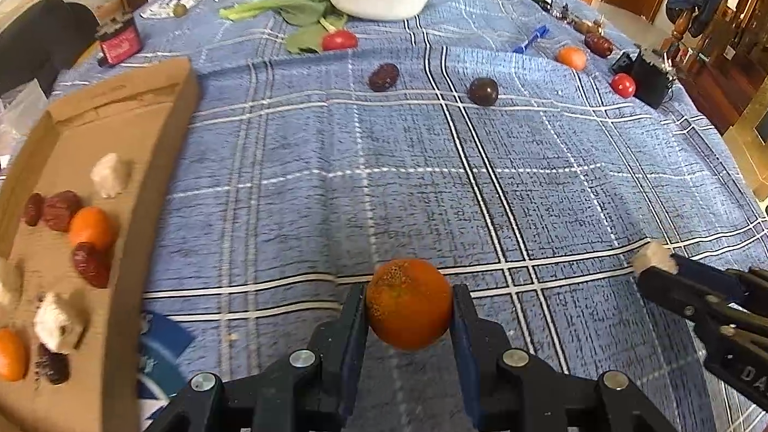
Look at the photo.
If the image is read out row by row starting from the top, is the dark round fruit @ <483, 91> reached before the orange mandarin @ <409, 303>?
yes
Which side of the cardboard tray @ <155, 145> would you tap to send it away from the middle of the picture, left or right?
right
